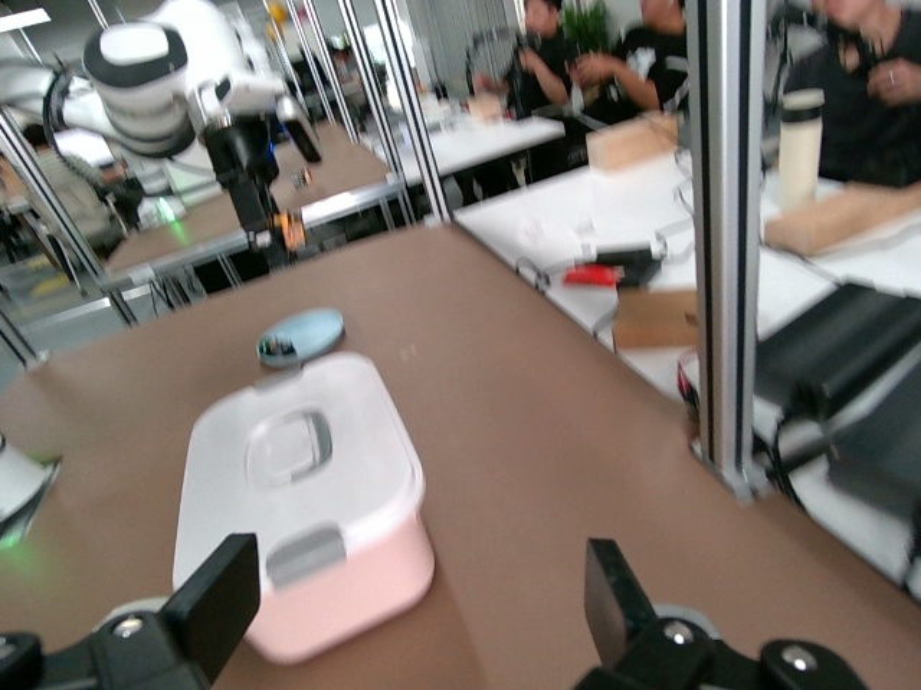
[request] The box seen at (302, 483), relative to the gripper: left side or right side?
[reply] left
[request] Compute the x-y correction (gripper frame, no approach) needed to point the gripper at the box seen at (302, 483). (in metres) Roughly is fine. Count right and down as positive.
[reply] -0.14, 0.12
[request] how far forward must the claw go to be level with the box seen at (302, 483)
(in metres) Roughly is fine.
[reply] 0.37
